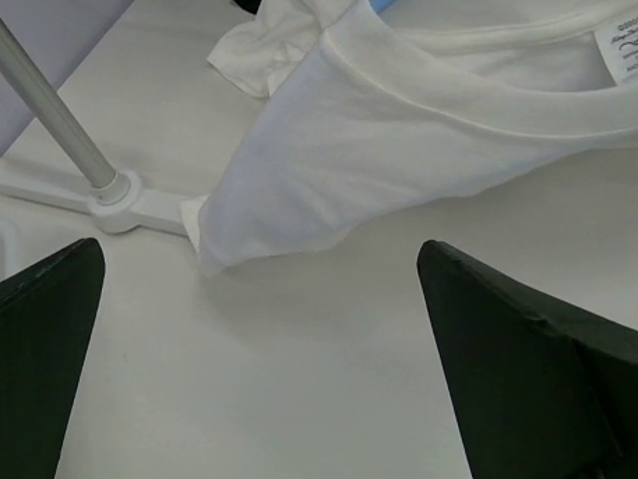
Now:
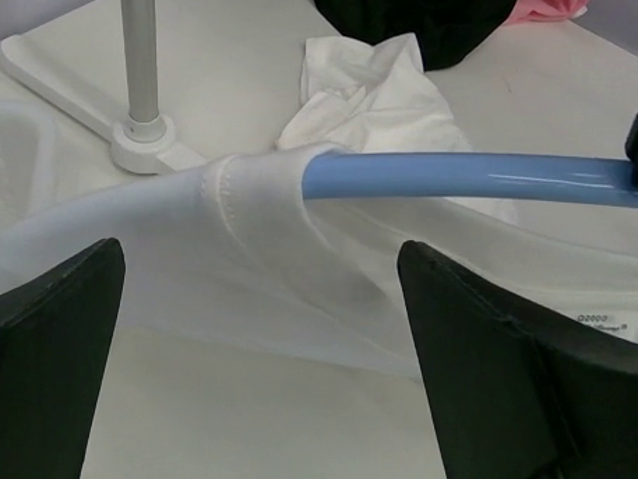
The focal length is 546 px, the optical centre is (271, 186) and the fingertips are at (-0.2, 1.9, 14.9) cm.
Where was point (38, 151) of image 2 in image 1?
[6, 254]
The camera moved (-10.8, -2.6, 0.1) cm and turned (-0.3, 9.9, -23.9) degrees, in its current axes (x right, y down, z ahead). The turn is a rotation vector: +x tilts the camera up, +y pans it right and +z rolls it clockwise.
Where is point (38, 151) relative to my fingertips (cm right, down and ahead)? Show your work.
In image 1: (6, 254)
Lens distortion: small
Without the rotation = (6, 254) rotated by (0.3, -9.9, 23.9) degrees = (-125, 112)
Shift in x = -125 - 38 = -163 px
Pixels from centre = -125 - 271 = -396 px
Depth = (focal length · move right - pixels from centre · move ahead) / shift = (546 · (-10.8) - (-396) · 0.1) / (-163) = (-5896.8 - (-39.6)) / (-163) = -5857.2 / (-163) = 35.9 cm
Right of the camera = (x - centre x) · depth / focal length = (38 - 271) · 35.9 / 546 = -15.3 cm
Down from the camera = (y - centre y) · depth / focal length = (151 - 186) · 35.9 / 546 = -2.3 cm
From the fingertips = (right, down, depth) - fingertips = (-15.3, -2.3, 35.9) - (-0.2, 1.9, 14.9) = (-15.1, -4.2, 21.0) cm
Between the fingers? no
